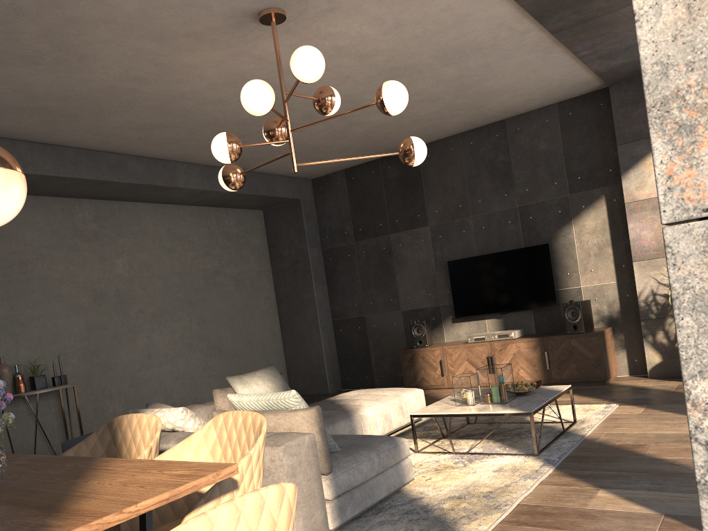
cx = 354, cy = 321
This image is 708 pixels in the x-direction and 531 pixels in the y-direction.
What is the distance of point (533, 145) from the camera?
6885 mm

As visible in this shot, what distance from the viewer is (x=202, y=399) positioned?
767cm

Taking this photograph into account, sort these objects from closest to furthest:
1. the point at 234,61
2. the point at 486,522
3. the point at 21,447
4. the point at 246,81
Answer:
the point at 486,522 → the point at 234,61 → the point at 246,81 → the point at 21,447

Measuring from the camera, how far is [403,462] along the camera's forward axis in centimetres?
366

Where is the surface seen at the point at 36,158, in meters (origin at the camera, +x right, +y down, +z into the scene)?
(-2.86, -1.47, 5.50)

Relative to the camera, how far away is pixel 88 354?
6500 millimetres

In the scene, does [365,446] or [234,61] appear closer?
[365,446]

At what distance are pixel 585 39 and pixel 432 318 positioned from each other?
3795 mm

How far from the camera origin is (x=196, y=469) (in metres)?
1.75

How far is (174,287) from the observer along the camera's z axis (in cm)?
750

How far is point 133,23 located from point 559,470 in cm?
374

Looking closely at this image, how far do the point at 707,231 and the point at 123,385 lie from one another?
689cm

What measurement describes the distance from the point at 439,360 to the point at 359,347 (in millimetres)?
1602

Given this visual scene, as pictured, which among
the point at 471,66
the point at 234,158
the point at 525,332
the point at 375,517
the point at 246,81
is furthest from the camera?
the point at 525,332

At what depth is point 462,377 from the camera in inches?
177

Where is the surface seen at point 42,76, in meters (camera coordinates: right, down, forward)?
(-2.16, -1.70, 4.23)

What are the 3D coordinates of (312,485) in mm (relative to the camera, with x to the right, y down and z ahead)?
(-199, 793, 2950)

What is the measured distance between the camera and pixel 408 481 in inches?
144

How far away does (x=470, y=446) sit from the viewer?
14.8ft

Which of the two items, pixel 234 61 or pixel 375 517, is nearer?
pixel 375 517

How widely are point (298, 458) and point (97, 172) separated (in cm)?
436

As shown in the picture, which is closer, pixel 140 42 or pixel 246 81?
pixel 140 42

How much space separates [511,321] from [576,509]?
172 inches
